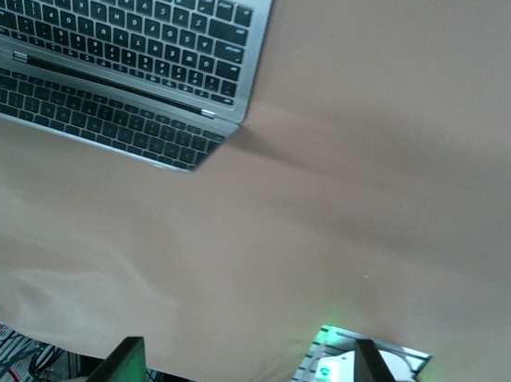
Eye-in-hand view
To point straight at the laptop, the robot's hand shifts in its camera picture up.
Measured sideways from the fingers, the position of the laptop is 0.142 meters left.
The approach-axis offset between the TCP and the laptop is 0.265 meters.
